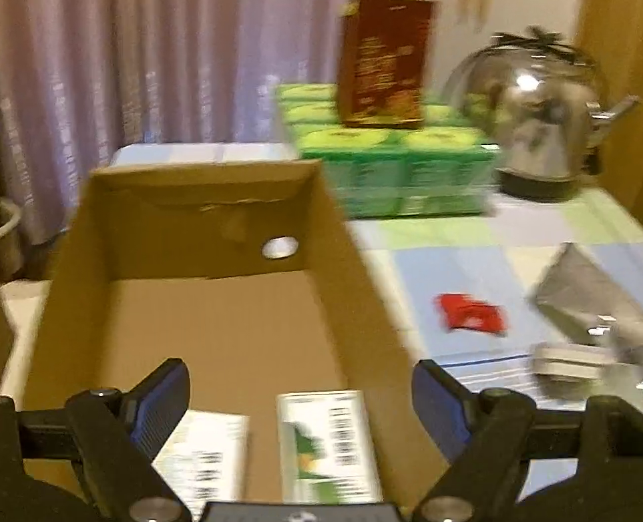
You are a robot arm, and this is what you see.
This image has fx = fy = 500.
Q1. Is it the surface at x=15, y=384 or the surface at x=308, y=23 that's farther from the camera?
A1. surface at x=308, y=23

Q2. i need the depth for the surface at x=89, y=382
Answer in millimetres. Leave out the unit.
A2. 336

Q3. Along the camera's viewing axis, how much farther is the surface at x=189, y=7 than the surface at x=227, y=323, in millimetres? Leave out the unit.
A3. 873

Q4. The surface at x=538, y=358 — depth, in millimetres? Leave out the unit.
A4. 407

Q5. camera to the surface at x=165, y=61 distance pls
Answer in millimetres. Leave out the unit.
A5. 1401

